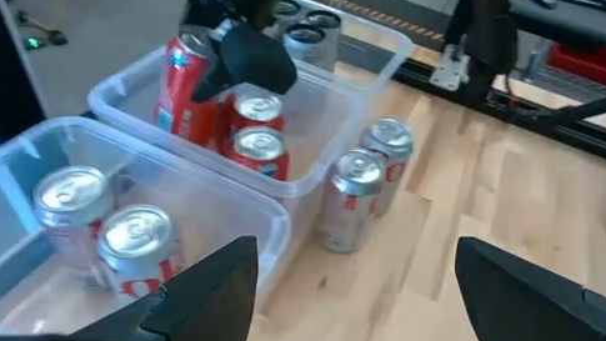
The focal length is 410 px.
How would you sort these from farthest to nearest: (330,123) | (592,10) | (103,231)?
(592,10)
(330,123)
(103,231)

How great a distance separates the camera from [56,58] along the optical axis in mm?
2194

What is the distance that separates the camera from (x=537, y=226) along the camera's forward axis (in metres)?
0.562

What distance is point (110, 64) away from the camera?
2217 millimetres

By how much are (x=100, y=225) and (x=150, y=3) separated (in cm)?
278.4

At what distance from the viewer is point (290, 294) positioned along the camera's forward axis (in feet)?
1.473

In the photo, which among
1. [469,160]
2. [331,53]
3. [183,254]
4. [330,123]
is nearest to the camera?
[183,254]

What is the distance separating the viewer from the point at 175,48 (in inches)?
15.17

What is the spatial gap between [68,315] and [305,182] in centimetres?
27.3

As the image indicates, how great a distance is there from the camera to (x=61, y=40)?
2289 mm

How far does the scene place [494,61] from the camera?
66.9 centimetres

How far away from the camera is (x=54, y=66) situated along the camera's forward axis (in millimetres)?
2138

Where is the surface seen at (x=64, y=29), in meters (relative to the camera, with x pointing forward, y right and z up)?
(2.400, -1.370, 0.811)

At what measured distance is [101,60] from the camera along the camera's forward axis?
2.226 metres

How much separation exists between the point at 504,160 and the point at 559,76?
6.546 feet

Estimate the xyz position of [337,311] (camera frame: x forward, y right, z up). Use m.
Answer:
(0.439, 0.039, -0.156)

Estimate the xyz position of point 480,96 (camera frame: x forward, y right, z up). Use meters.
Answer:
(0.755, 0.337, 0.140)

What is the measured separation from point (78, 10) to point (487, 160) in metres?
2.730

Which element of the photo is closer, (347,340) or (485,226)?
(347,340)

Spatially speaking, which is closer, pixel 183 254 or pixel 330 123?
pixel 183 254

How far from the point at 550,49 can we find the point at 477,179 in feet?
6.518

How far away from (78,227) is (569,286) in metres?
0.370
